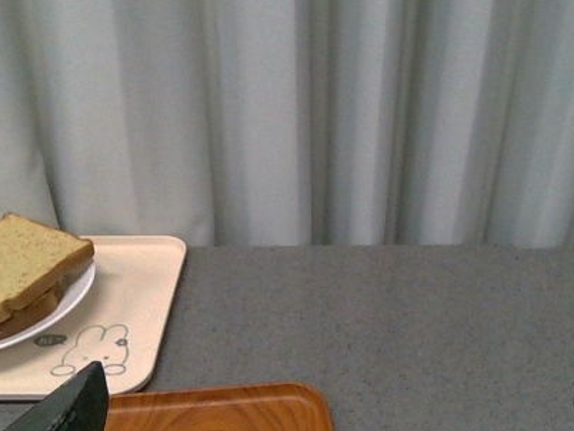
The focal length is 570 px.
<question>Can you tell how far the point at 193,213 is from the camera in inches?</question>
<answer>27.5 in</answer>
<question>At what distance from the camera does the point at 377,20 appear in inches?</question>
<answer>23.8 in</answer>
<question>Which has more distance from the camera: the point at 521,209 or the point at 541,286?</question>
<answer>the point at 521,209</answer>
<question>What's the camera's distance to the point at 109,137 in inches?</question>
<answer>25.3 in</answer>
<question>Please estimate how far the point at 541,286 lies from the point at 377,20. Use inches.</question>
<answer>13.3 in</answer>
